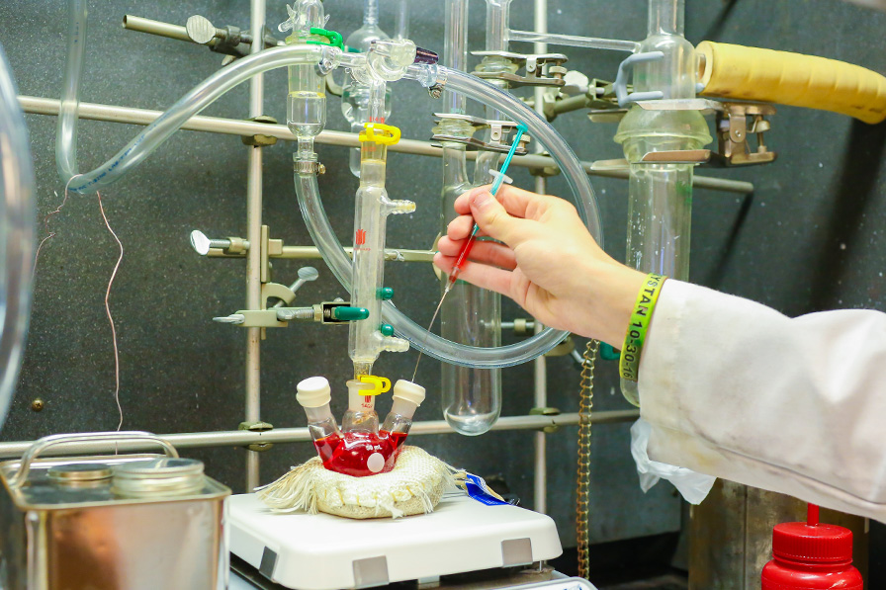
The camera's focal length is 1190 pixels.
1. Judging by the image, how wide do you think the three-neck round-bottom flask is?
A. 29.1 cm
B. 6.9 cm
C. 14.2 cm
B. 6.9 cm
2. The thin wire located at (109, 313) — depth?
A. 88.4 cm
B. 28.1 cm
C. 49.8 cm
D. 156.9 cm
A. 88.4 cm
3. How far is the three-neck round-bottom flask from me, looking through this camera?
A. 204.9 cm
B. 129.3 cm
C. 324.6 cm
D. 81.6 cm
D. 81.6 cm
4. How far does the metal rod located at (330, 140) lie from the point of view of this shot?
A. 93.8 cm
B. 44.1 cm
A. 93.8 cm
